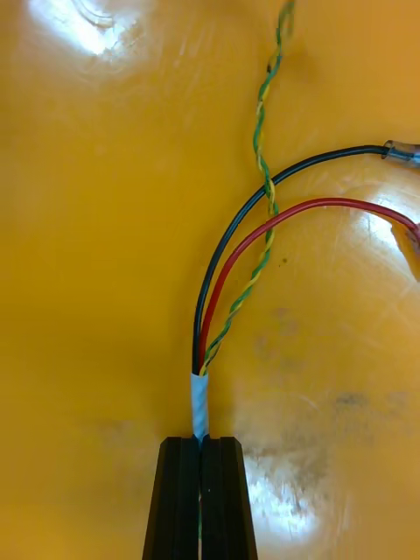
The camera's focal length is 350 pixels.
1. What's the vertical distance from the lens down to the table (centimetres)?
Approximately 9.2 centimetres.
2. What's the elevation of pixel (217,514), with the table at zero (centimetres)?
Approximately 3.0 centimetres.
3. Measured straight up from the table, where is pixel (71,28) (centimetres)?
Approximately 0.0 centimetres.
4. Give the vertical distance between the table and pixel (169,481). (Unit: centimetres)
Approximately 2.1 centimetres.
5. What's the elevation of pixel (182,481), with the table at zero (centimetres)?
Approximately 2.2 centimetres.
